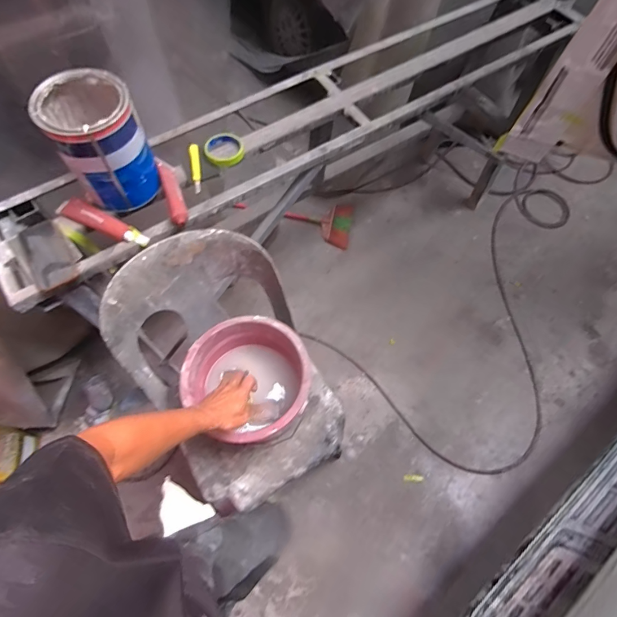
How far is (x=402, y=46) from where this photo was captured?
1.334 meters

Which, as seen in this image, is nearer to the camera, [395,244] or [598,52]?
[598,52]

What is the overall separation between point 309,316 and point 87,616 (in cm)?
147.0

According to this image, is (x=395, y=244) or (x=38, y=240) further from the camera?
(x=395, y=244)

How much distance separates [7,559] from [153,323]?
1.486 m

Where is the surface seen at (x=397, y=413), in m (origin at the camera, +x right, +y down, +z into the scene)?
(0.342, 0.407, 1.464)

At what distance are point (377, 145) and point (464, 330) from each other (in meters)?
0.851

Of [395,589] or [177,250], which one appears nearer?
[177,250]

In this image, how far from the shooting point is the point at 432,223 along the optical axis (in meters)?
1.868

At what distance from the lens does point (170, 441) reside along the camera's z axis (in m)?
0.505

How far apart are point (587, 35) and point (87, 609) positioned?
56.51 inches

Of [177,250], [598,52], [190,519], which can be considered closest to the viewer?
[190,519]

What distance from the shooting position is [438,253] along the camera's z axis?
5.828 feet

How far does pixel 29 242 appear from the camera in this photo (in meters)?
0.788

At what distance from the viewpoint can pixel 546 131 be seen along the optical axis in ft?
4.022

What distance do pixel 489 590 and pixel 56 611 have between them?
996mm

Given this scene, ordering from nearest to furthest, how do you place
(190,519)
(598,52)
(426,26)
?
(190,519)
(598,52)
(426,26)

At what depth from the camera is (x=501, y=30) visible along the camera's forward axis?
1182mm

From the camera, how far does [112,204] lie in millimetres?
840

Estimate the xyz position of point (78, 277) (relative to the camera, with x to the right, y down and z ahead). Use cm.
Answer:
(-47.0, -6.3, 75.7)

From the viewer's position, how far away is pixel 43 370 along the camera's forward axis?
1.432 metres

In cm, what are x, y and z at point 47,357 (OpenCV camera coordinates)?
(-101.7, 19.1, 144.0)

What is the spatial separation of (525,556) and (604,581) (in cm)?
16.5
